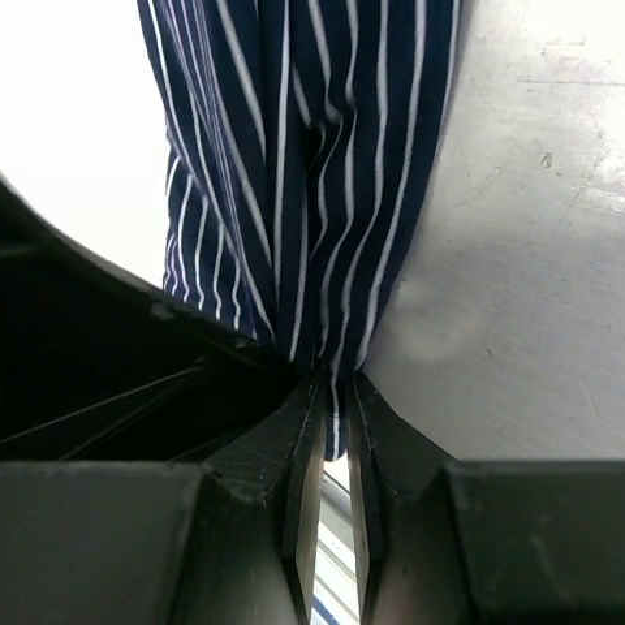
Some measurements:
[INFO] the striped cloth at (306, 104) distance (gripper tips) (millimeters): 75
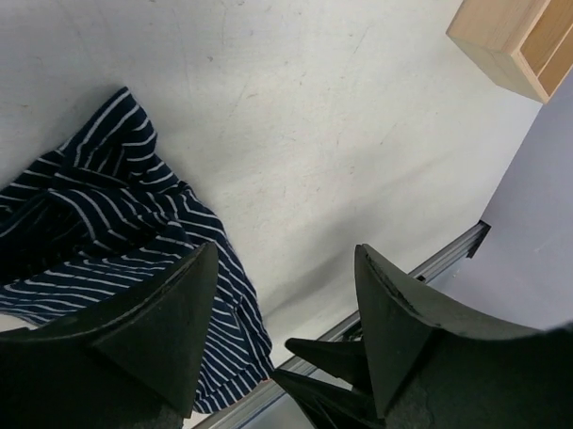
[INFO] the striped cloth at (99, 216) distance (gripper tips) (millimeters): 80
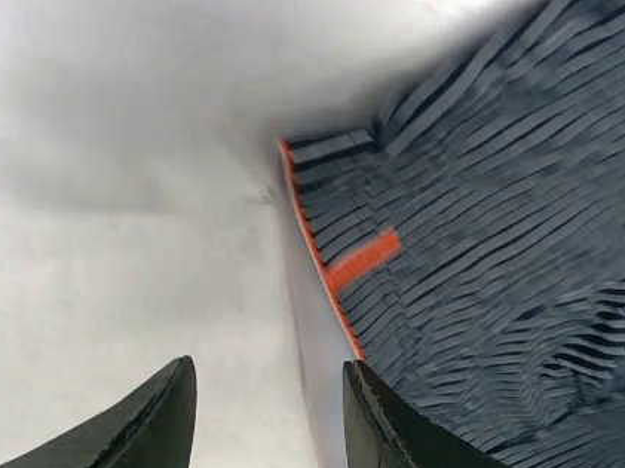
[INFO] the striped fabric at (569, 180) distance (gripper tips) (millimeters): 147
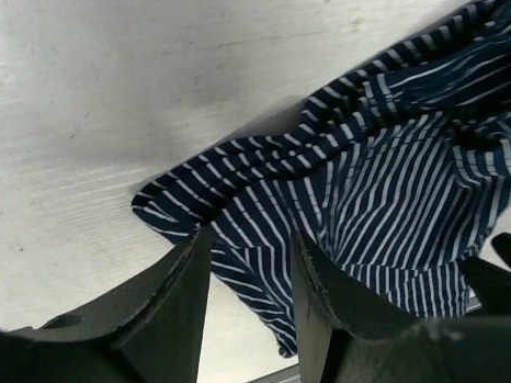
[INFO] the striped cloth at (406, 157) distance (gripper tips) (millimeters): 85
